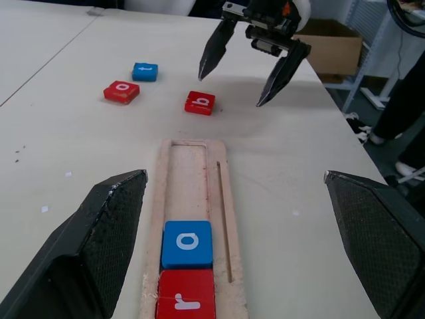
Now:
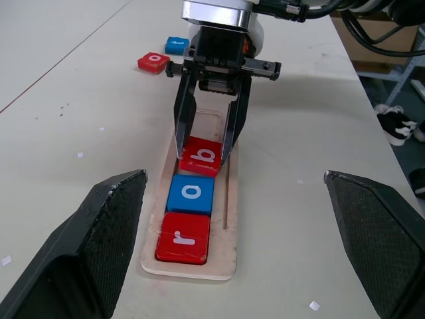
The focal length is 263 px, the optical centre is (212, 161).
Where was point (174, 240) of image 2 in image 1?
[176, 306]
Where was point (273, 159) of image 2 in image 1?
[266, 189]
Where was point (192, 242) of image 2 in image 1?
[197, 305]
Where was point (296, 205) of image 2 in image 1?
[300, 240]
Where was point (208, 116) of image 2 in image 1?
[193, 148]
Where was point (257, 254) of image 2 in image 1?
[271, 307]
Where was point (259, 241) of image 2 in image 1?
[270, 290]
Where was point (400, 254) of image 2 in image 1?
on the gripper
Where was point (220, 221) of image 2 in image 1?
[223, 273]
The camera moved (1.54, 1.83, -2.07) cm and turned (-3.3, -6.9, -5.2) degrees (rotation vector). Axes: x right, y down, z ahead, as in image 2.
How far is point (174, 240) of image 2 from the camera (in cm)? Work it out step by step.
Same point in image 1: (176, 306)
Lens distortion: small
Without the rotation = (176, 306) rotated by (3.3, 6.9, 5.2) degrees = (197, 283)
Shift in y = 283 − 240 = 43 px
Pixels from centre = 283 − 161 = 122 px
Depth = (focal length × move down − pixels from centre × move ahead) ÷ shift = (263 × 1.83 − 122 × (-2.07)) ÷ 43 = (481.29 − (-252.54)) ÷ 43 = 733.83 ÷ 43 = 17.1 cm
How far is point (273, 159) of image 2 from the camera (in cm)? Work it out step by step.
Same point in image 1: (266, 189)
Lens distortion: small
Without the rotation = (266, 189) rotated by (3.3, 6.9, 5.2) degrees = (297, 181)
Shift in x = 297 − 273 = 24 px
Pixels from centre = 297 − 212 = 85 px
Depth = (focal length × move right − pixels from centre × move ahead) ÷ shift = (263 × 1.54 − 85 × (-2.07)) ÷ 24 = (405.02 − (-175.95)) ÷ 24 = 580.97 ÷ 24 = 24.2 cm
